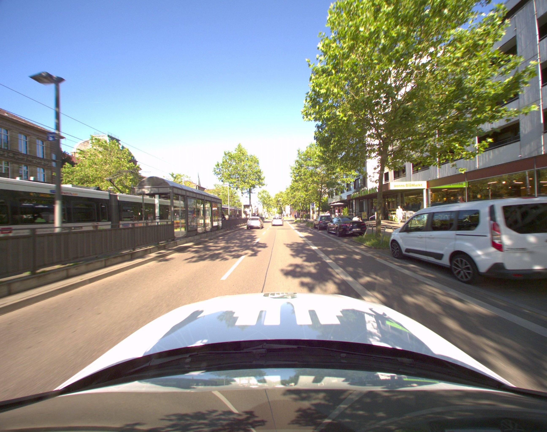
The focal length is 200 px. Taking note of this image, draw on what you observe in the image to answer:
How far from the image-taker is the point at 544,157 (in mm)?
10587

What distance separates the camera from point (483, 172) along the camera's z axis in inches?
543

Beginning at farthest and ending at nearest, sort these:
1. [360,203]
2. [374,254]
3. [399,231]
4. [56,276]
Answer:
[360,203], [374,254], [399,231], [56,276]

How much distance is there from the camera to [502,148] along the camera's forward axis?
47.5 ft

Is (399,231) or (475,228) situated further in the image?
(399,231)

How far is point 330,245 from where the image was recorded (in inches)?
416

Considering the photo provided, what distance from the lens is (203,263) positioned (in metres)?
6.68

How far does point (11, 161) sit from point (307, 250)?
149ft

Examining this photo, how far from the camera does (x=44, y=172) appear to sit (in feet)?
111

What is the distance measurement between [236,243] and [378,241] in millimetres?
7245

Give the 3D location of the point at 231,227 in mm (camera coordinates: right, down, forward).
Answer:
(-4724, 1268, 21200)

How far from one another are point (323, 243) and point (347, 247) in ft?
4.84

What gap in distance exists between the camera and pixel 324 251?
8.61 meters

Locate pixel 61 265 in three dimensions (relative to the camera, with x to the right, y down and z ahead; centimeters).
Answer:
(-508, 117, 482)

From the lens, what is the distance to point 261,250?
9068 millimetres

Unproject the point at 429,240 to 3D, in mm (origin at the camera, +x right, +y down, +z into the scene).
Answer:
(4152, 703, 5588)

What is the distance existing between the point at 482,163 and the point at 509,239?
17.2m

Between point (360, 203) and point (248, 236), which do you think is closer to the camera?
point (248, 236)

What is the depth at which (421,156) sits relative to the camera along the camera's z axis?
10171 millimetres

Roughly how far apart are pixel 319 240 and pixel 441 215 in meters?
7.79

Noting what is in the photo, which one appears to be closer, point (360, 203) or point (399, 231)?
point (399, 231)

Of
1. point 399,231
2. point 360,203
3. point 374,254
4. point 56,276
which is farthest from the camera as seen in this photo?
point 360,203

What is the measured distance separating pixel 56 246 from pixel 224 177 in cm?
2694
